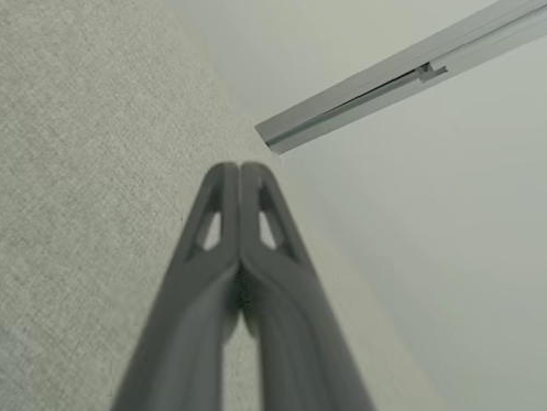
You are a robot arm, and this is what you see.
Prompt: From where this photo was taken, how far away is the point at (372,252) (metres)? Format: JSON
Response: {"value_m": 0.865}

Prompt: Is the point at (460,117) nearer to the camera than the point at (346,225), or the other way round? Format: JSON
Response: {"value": "point at (460,117)"}

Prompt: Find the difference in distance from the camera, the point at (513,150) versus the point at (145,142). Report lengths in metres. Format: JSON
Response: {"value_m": 0.461}

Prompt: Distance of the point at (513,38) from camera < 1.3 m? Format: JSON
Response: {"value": true}

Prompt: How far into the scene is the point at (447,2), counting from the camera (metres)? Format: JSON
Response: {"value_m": 0.637}

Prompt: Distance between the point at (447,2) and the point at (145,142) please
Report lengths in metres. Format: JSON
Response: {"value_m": 0.499}

